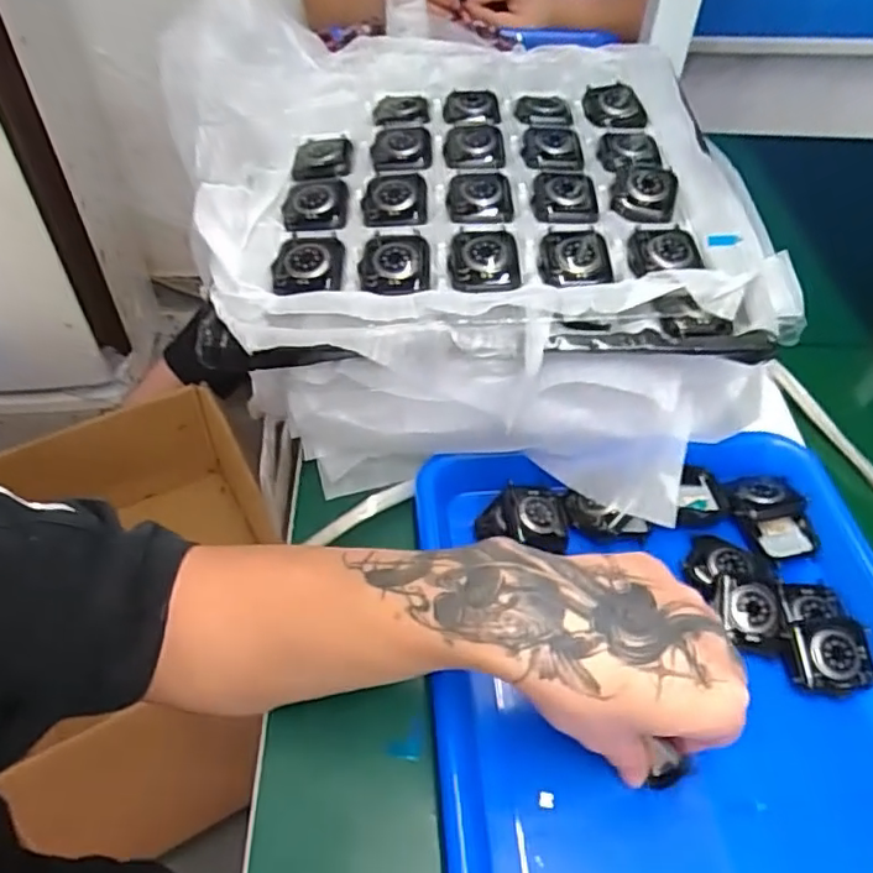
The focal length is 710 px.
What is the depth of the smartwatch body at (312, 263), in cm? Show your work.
Endpoints: (271, 266), (343, 265)
True size ≈ 4.0 cm
Apparent size = √((343 − 271)² + (266 − 265)²) = 72 px
Depth = focal length × true size ÷ apparent size = 710 × 4.0 ÷ 72 = 39.4 cm
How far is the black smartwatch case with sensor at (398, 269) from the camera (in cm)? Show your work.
Endpoints: (358, 265), (429, 265)
True size ≈ 4.0 cm
Apparent size = 429 − 358 = 71 px
Depth = focal length × true size ÷ apparent size = 710 × 4.0 ÷ 71 = 40.0 cm
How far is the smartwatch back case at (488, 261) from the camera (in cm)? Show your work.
Endpoints: (447, 261), (518, 261)
True size ≈ 3.9 cm
Apparent size = 518 − 447 = 71 px
Depth = focal length × true size ÷ apparent size = 710 × 3.9 ÷ 71 = 39.0 cm
